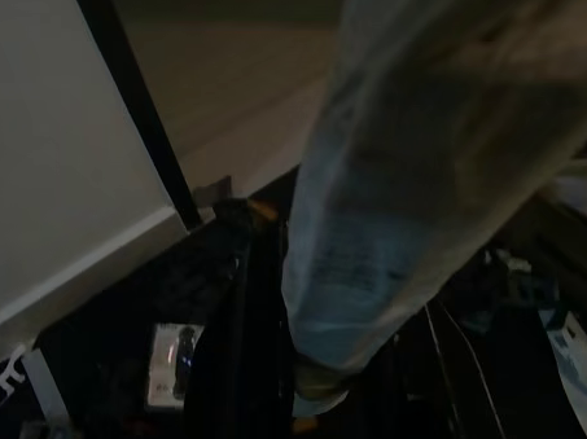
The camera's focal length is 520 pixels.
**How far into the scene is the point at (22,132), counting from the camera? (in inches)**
approx. 19.9 inches

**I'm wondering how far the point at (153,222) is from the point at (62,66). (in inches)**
approx. 10.8 inches

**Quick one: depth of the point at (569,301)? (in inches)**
approx. 25.1 inches

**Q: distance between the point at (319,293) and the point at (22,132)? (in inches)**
approx. 20.9 inches

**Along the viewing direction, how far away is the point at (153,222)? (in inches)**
approx. 28.0 inches

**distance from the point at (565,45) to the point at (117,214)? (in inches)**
approx. 26.6 inches

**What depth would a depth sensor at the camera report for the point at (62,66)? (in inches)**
approx. 18.9 inches

